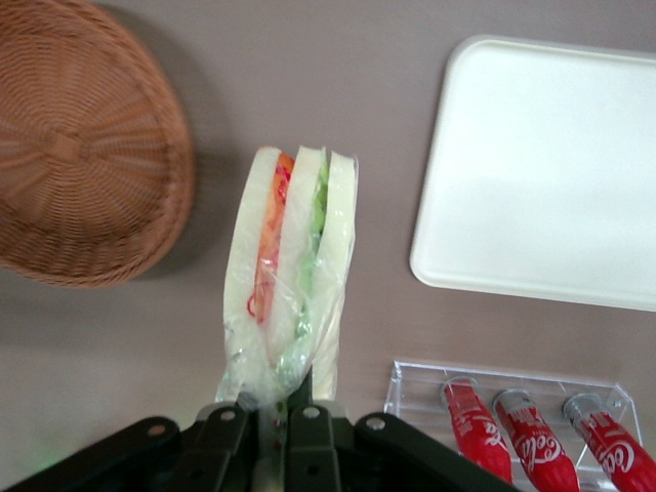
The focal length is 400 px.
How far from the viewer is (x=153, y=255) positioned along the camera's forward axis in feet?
1.40

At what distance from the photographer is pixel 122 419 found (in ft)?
1.92

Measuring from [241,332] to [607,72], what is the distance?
454 mm

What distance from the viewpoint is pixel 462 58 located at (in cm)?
39.4

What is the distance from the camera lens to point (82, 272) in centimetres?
44.5

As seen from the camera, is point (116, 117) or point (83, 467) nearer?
point (83, 467)

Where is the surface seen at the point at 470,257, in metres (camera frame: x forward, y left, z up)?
(0.472, -0.167, -0.008)

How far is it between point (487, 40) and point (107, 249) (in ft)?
1.52

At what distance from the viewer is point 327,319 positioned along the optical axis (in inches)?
5.19

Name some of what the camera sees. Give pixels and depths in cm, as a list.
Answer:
- sandwich (292,278): 13.3 cm
- tray (542,170): 43.2 cm
- basket (82,144): 42.1 cm

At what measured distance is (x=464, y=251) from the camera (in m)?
0.47

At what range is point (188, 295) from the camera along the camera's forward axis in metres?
0.50

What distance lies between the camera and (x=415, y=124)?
1.377 ft

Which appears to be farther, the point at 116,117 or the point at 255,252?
the point at 116,117

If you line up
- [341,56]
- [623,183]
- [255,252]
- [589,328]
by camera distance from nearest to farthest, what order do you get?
1. [255,252]
2. [341,56]
3. [623,183]
4. [589,328]

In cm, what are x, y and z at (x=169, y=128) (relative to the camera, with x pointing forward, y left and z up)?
(37.1, 15.1, 11.5)

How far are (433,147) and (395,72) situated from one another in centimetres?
8.6

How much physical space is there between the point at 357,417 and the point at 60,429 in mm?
447
